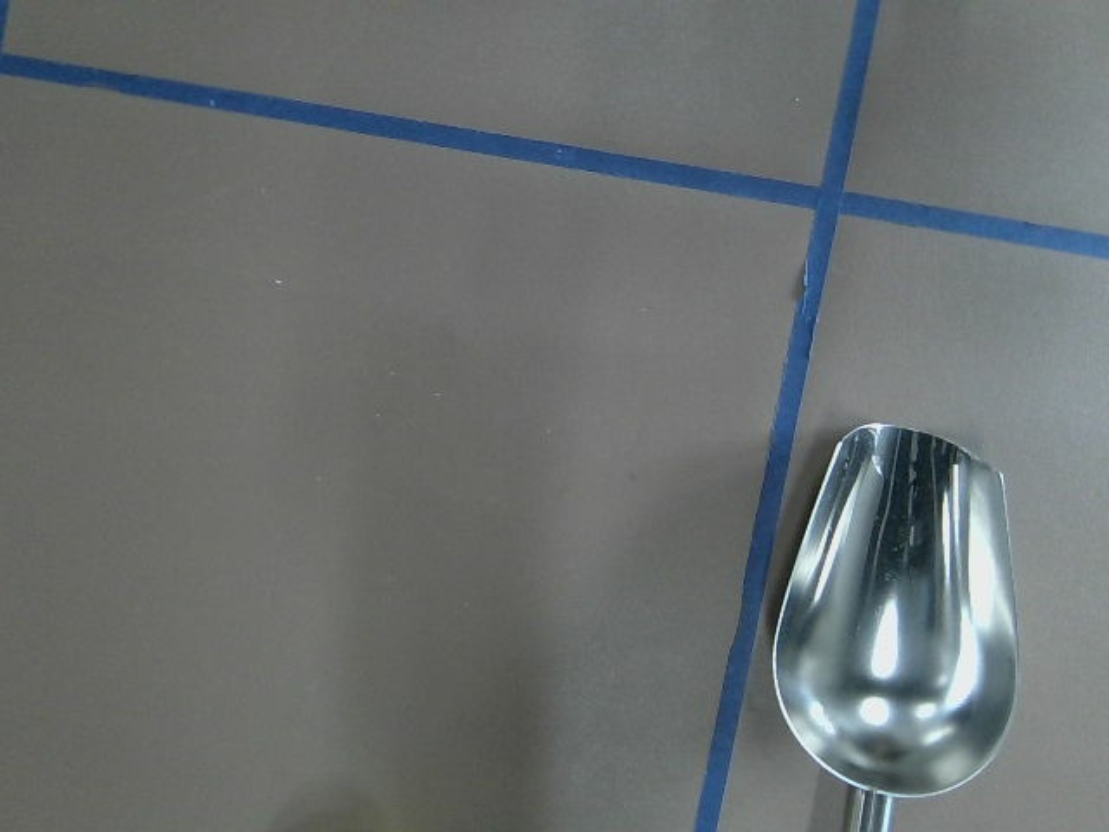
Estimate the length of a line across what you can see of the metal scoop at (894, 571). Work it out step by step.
Physical span ≈ 15.0 cm
Endpoints: (894, 427), (894, 796)
Apparent span = 796 − 427 = 369 px
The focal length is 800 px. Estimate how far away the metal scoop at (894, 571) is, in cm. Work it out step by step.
Depth = focal length × physical span ÷ apparent span = 800 × 15.0 ÷ 369 = 32.5 cm
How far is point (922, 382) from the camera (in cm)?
35.4
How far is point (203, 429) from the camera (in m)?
0.375
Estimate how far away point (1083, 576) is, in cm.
35.1
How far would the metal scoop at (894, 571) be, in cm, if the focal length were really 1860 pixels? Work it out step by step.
Depth = focal length × physical span ÷ apparent span = 1860 × 15.0 ÷ 369 = 75.6 cm
